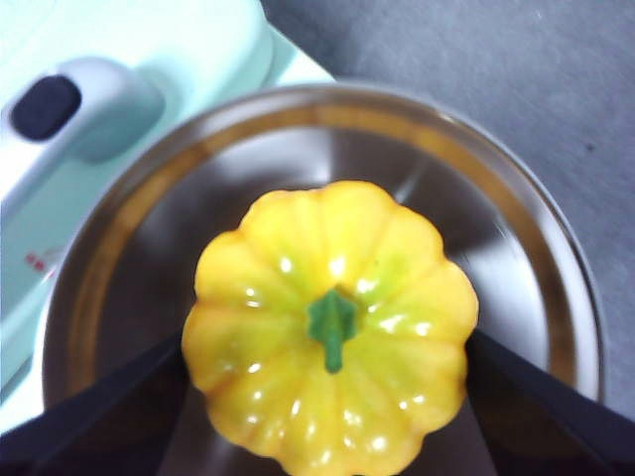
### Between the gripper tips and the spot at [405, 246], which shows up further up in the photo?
The spot at [405, 246].

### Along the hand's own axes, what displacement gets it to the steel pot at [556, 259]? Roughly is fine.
60 mm to the right, then 23 mm up, then 5 mm forward.

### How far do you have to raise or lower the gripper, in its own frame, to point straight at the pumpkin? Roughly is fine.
15 mm up.

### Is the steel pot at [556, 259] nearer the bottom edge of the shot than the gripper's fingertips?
No.

